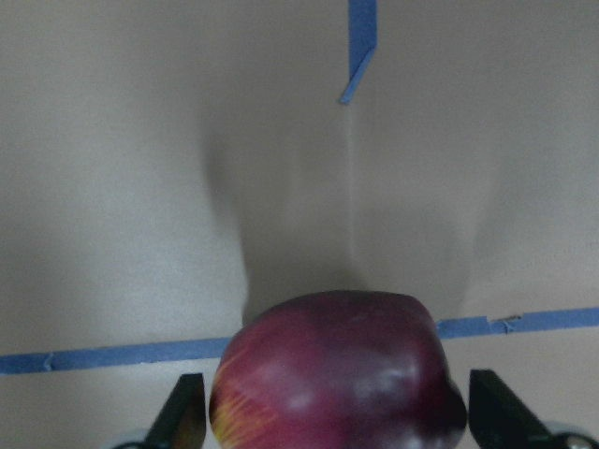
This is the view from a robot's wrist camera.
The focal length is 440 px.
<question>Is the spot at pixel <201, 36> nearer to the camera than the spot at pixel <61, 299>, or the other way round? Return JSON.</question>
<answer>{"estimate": "spot at pixel <201, 36>"}</answer>
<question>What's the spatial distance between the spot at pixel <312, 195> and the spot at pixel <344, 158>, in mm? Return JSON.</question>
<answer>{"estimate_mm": 19}</answer>
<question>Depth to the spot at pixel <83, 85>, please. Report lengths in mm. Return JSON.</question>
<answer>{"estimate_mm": 152}</answer>
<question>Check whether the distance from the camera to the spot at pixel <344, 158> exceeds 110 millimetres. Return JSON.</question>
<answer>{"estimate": true}</answer>
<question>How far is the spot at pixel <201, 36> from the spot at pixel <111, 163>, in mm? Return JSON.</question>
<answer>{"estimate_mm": 57}</answer>
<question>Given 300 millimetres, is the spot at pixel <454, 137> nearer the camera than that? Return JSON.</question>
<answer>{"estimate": true}</answer>
